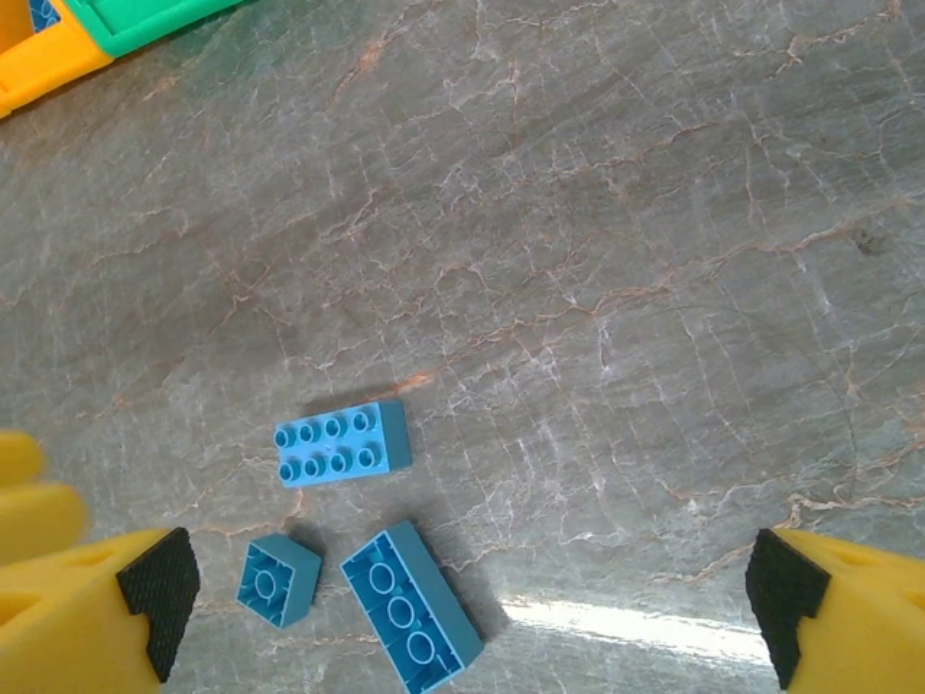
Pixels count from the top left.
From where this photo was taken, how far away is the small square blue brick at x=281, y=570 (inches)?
Estimated at 10.8 in.

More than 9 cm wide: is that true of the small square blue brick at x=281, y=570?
nope

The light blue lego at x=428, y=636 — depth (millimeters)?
Somewhere near 231 mm.

